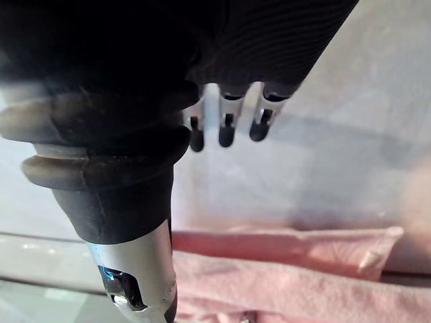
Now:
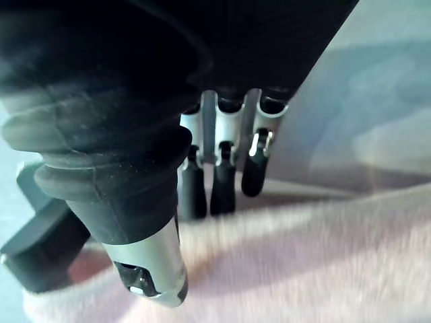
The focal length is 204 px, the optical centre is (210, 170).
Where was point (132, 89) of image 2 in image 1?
on the gripper
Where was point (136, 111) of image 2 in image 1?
on the gripper
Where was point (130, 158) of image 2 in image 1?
on the gripper
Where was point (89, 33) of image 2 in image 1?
on the gripper
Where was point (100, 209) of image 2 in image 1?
on the gripper
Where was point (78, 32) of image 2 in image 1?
on the gripper
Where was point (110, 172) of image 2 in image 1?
on the gripper
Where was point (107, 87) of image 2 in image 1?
on the gripper
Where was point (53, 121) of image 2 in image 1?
on the gripper
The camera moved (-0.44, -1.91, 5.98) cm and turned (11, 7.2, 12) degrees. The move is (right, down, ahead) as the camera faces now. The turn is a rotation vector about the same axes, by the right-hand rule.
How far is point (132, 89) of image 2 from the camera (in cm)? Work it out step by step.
In image 1: it moves with the camera, so can't triangulate
Depth by eye ≈ 4.9 cm
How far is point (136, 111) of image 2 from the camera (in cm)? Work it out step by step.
In image 1: it moves with the camera, so can't triangulate
Depth by eye ≈ 5.1 cm
